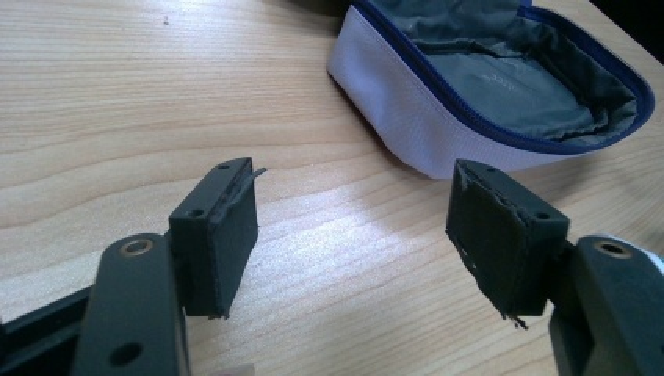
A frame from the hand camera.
Compute the depth of the spot at pixel x=440, y=340 in camera coordinates.
Options: 19.1 cm | 12.8 cm | 28.6 cm
12.8 cm
Report the point-to-point distance between the spot at pixel x=379, y=171 and the spot at pixel x=307, y=223.
Options: 4.9 cm | 19.7 cm | 2.4 cm | 9.8 cm
4.9 cm
how far away is the spot at pixel x=440, y=340 from the spot at pixel x=342, y=321
Options: 1.3 cm | 2.3 cm | 4.0 cm | 0.8 cm
4.0 cm
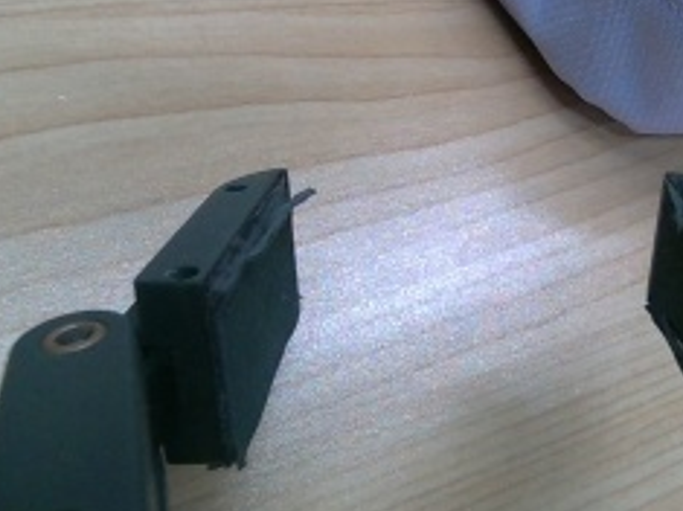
Compute the depth of the spot at pixel x=42, y=175 in camera coordinates.
Options: 5.6 cm | 45.8 cm | 22.8 cm | 11.3 cm
11.3 cm
Report the point-to-point distance between the spot at pixel x=527, y=62 and the spot at pixel x=42, y=175.
Options: 11.4 cm | 17.1 cm
11.4 cm
how far away is the spot at pixel x=637, y=288 from the spot at pixel x=469, y=207
Options: 2.8 cm | 6.6 cm | 4.3 cm | 1.8 cm
4.3 cm
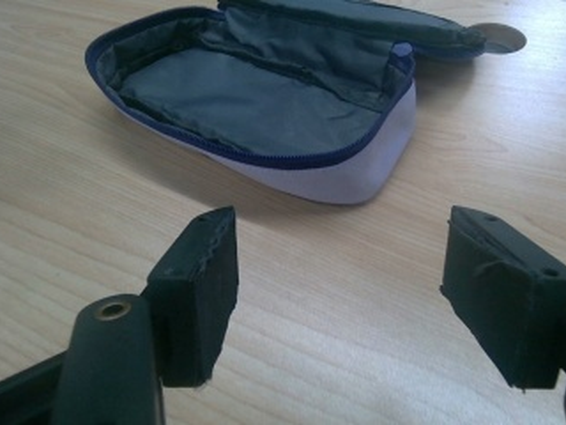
Compute the depth of the spot at pixel x=142, y=310 in camera coordinates.
Options: 6.8 cm | 14.3 cm
6.8 cm
Report the point-to-point distance between the spot at pixel x=38, y=344 and the spot at pixel x=114, y=34.
Options: 11.1 cm | 20.6 cm
20.6 cm
how far away is the spot at pixel x=294, y=397 from the spot at pixel x=413, y=108
Options: 10.5 cm | 16.8 cm
16.8 cm
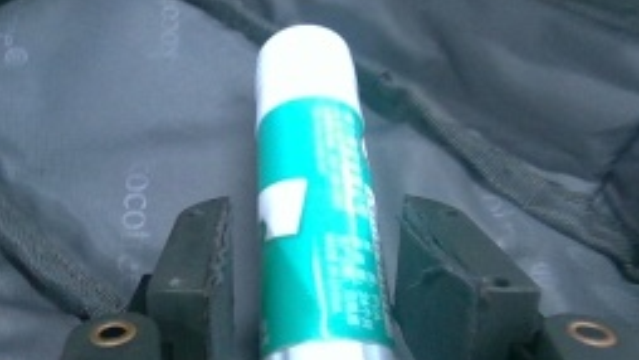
Compute the depth of the spot at pixel x=46, y=11 in camera coordinates.
Options: 8.4 cm | 16.9 cm | 34.1 cm
16.9 cm
Report the point-to-point distance between the spot at pixel x=38, y=295 and the spot at pixel x=46, y=11.
Options: 16.2 cm | 42.1 cm | 10.1 cm | 26.2 cm
10.1 cm
how far away is the spot at pixel x=59, y=293 from the spot at pixel x=635, y=132
Options: 13.4 cm | 26.0 cm
13.4 cm
